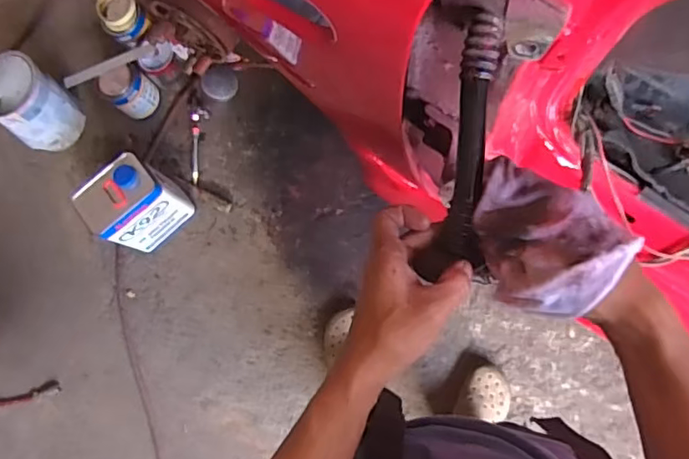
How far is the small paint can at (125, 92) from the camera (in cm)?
136.7
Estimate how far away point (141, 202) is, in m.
1.193
